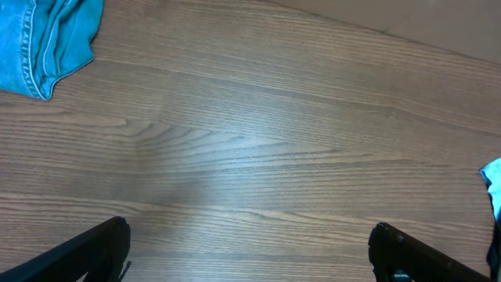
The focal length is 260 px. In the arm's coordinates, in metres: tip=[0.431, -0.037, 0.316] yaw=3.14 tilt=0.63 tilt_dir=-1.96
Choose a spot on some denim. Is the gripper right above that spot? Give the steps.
Denim: at (48, 27)
Going straight down, the gripper lands at: (196, 185)
Offset right in the picture: about -0.206 m
Offset up in the picture: about 0.213 m
Picture right, in the arm's axes = (cos(yaw), sin(yaw)) = (cos(3.14), sin(3.14)) = (-1.000, 0.002)
Picture up, in the arm's axes = (-sin(yaw), cos(yaw)) = (-0.002, -1.000)
Move = offset right * picture right + offset up * picture up = -0.206 * (-1.000, 0.002) + 0.213 * (-0.002, -1.000) = (0.206, -0.213) m
Target = tip + move = (0.431, -0.037) + (0.206, -0.213) = (0.637, -0.250) m
Distance to move = sqrt(0.206^2 + (-0.213)^2) = 0.296 m
Lined up (within 0.02 m)? 0.296 >= 0.02, so no
